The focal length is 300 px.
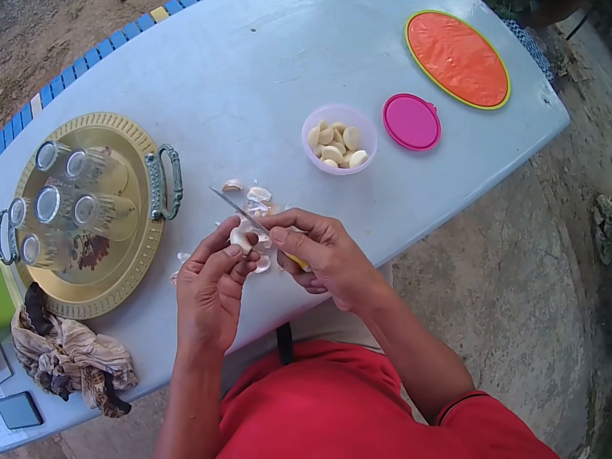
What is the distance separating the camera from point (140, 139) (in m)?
0.382

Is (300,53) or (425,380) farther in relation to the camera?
(300,53)

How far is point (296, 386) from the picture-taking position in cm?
34.5

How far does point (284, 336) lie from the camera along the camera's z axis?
0.467 m

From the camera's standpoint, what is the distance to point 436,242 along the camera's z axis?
1100mm

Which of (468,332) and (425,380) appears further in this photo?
(468,332)

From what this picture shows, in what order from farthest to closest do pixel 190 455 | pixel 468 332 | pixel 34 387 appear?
pixel 468 332 > pixel 34 387 > pixel 190 455

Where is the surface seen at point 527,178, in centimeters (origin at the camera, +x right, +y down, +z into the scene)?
(108.0, -27.4, 116.7)

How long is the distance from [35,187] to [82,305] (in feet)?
0.782

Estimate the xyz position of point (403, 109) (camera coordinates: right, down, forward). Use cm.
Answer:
(15.6, -18.9, 43.4)

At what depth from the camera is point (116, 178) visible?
1.287 feet

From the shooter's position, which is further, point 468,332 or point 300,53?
point 468,332

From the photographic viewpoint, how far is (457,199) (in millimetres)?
434

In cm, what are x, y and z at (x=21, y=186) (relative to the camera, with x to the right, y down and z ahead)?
(-49.3, -9.6, 35.5)

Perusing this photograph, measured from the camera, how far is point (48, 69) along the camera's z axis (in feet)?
3.531

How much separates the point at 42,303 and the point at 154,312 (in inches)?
8.02

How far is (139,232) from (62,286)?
0.584 feet

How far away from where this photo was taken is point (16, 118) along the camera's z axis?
28.27 inches

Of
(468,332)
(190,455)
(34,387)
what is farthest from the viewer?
(468,332)

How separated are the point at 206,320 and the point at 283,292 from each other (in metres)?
0.138

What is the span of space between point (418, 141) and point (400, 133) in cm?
3.1

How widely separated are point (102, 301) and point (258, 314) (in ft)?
0.750

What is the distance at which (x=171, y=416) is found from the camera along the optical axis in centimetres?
27.9
